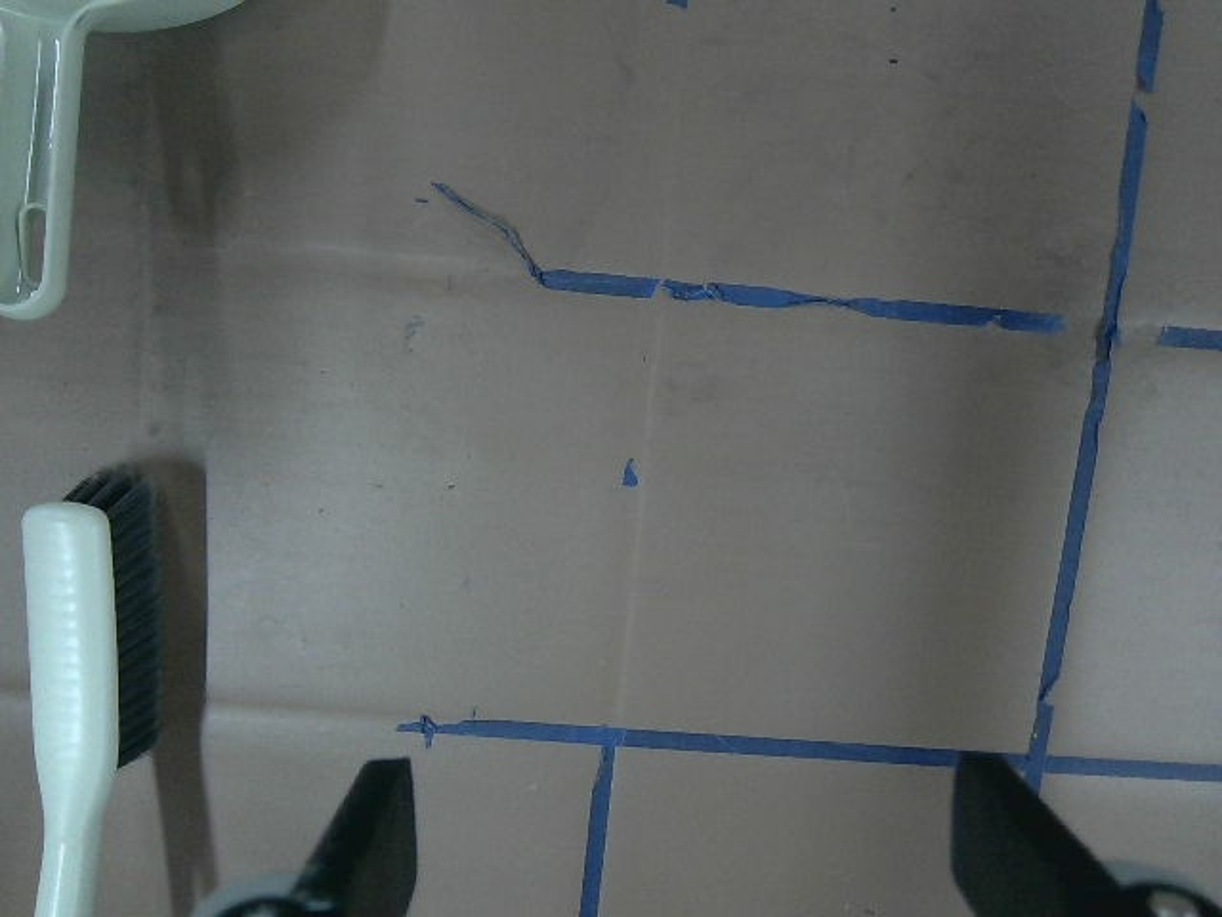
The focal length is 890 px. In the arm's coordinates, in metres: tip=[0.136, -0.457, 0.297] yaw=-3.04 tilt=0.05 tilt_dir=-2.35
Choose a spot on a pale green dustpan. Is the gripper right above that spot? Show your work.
Pale green dustpan: at (44, 33)
Spot straight below the gripper: (615, 525)
Error right in the picture ≈ -0.235 m
Error up in the picture ≈ 0.221 m
Picture right, in the arm's axes = (cos(yaw), sin(yaw)) = (cos(-3.04), sin(-3.04)) = (-0.995, -0.101)
Picture up, in the arm's axes = (-sin(yaw), cos(yaw)) = (0.101, -0.995)
Move = error right × picture right + error up × picture up = -0.235 × (-0.995, -0.101) + 0.221 × (0.101, -0.995) = (0.256, -0.196) m
Goal = tip + move = (0.136, -0.457) + (0.256, -0.196) = (0.392, -0.653) m
Length of the move = √(0.256² + (-0.196)²) = 0.322 m
Lined up (within 0.02 m)? 0.322 ≥ 0.02, so no
